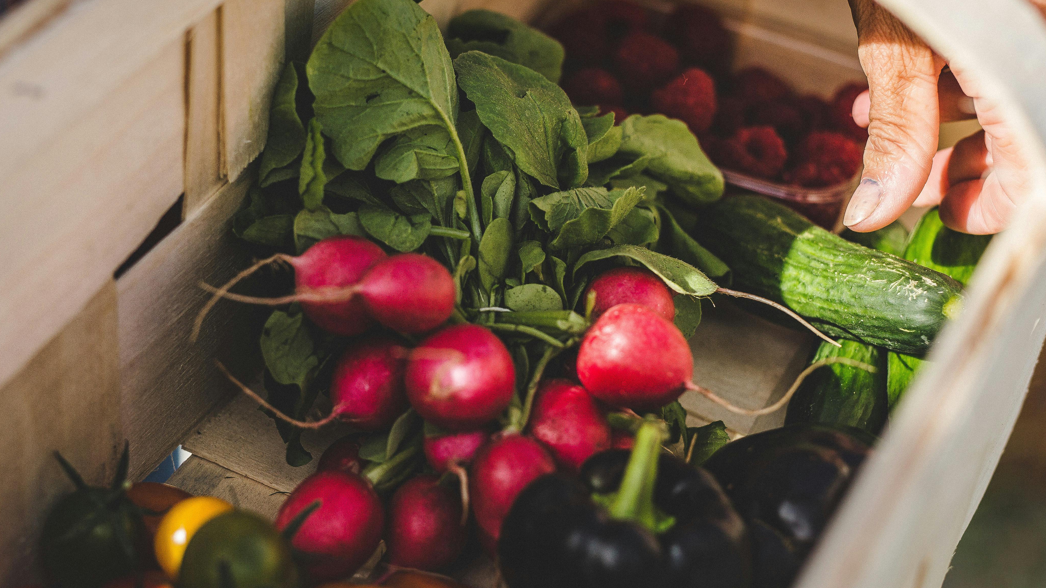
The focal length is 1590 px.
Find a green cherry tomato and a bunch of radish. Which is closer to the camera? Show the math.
Green cherry tomato: pixel (244, 565), depth ≈ 36.7 cm
Bunch of radish: pixel (458, 403), depth ≈ 41.2 cm
Compare the depths: 36.7 < 41.2
Closer to the camera: green cherry tomato
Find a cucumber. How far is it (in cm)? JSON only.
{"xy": [828, 273], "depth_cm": 50.8}
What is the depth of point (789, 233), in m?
0.522
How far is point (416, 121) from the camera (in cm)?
45.2
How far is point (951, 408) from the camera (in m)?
0.320
